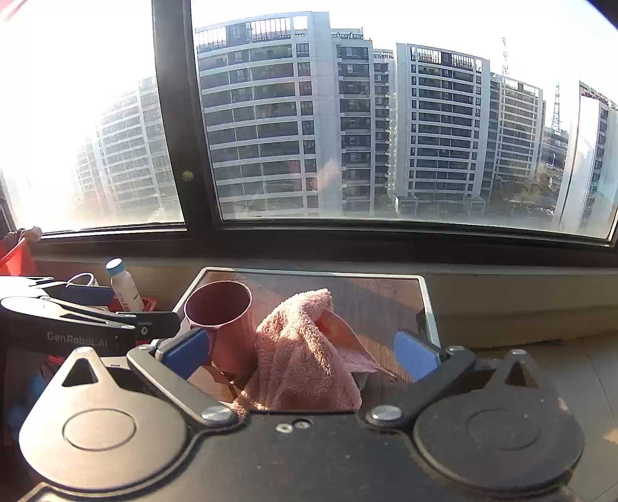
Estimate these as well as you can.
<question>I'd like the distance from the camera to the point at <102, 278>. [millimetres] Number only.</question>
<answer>611</answer>
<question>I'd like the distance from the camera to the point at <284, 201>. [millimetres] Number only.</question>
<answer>561</answer>
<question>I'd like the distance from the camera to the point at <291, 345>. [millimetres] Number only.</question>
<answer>274</answer>
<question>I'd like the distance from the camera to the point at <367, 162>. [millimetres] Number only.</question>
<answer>499</answer>
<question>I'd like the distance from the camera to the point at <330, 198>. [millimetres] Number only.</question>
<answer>547</answer>
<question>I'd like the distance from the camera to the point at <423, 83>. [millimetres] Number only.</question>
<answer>394</answer>
